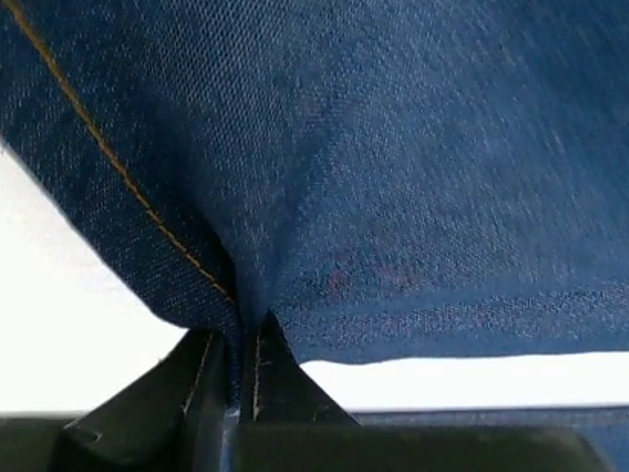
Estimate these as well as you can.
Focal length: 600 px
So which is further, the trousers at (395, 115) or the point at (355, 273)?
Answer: The point at (355, 273)
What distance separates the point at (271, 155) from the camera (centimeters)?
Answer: 11.4 centimeters
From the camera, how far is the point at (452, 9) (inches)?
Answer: 3.7 inches
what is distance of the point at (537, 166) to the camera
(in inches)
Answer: 4.8 inches
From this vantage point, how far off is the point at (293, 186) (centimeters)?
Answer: 11.9 centimeters
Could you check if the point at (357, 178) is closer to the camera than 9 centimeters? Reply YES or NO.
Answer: NO
